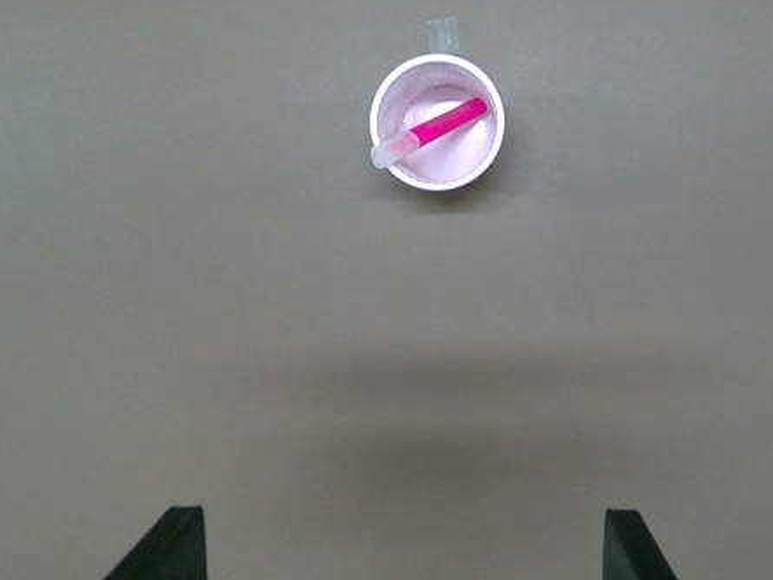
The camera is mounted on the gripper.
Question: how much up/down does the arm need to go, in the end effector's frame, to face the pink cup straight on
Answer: 16.7 cm up in the tool frame.

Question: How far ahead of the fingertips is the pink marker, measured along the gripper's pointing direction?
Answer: 30.6 cm ahead.

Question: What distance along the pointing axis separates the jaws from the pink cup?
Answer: 35.1 cm.

